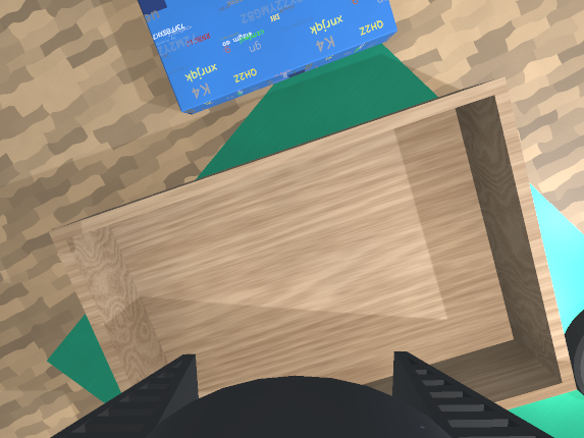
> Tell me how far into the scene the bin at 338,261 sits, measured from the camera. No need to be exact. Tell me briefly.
That's 32 centimeters.
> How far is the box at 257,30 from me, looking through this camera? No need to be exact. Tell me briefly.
Roughly 26 centimeters from the viewpoint.
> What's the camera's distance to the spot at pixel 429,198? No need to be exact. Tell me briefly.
Looks like 31 centimeters.
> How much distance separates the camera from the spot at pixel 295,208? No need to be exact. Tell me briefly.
I'd estimate 31 centimeters.
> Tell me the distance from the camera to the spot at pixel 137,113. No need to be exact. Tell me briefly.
30 centimeters, roughly.
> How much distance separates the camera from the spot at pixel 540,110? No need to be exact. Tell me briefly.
The spot at pixel 540,110 sits about 30 centimeters away.
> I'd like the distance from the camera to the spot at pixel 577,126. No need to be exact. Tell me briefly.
I'd estimate 31 centimeters.
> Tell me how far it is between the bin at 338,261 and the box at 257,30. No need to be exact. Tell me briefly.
I'd say 17 centimeters.
